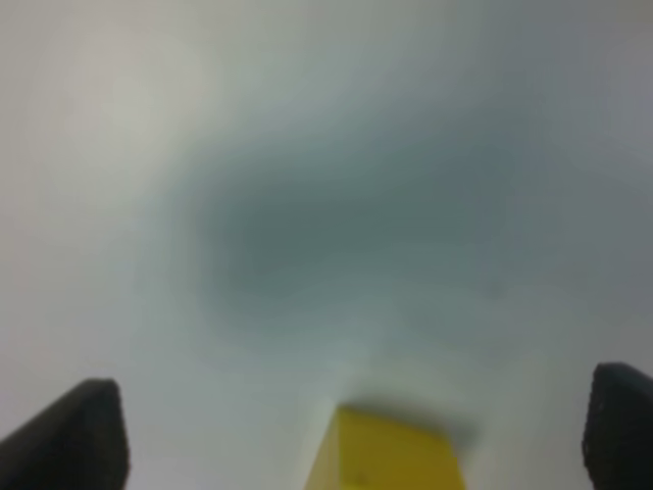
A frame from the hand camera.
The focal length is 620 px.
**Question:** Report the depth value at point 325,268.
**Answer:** Roughly 0.186 m.

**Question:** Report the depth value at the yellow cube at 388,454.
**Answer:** Roughly 0.198 m.

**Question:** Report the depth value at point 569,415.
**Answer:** Roughly 0.208 m.

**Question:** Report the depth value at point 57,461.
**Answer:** Roughly 0.094 m.

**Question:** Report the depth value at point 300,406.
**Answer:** Roughly 0.201 m.

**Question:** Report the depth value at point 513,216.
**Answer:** Roughly 0.184 m.

